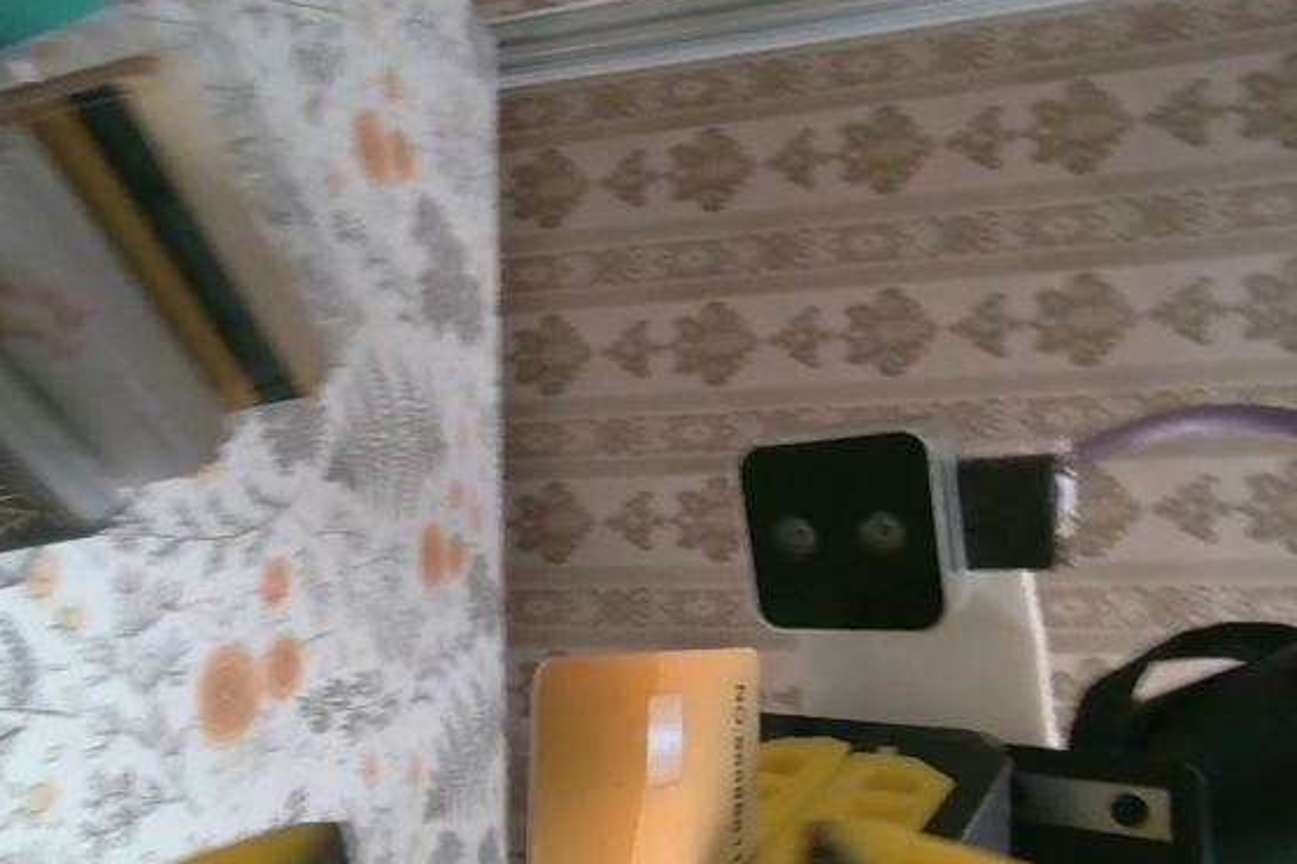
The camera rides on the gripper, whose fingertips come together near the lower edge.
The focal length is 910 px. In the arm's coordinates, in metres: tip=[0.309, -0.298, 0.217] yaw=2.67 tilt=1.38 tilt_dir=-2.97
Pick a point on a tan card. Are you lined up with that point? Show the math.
Tan card: at (627, 809)
Going straight down, the gripper lands at: (569, 861)
Offset right in the image ≈ 0.008 m
Offset up in the image ≈ 0.005 m
Image right, in the arm's axes = (cos(yaw), sin(yaw)) = (cos(2.67), sin(2.67)) = (-0.891, 0.454)
Image up, in the arm's axes = (-sin(yaw), cos(yaw)) = (-0.454, -0.891)
Move = offset right * image right + offset up * image up = 0.008 * (-0.891, 0.454) + 0.005 * (-0.454, -0.891) = (-0.009, -0.001) m
New position = tip + move = (0.309, -0.298) + (-0.009, -0.001) = (0.300, -0.299) m
Length of the move = sqrt((-0.009)^2 + (-0.001)^2) = 0.009 m
Lined up (within 0.02 m)? 0.009 < 0.02, so yes
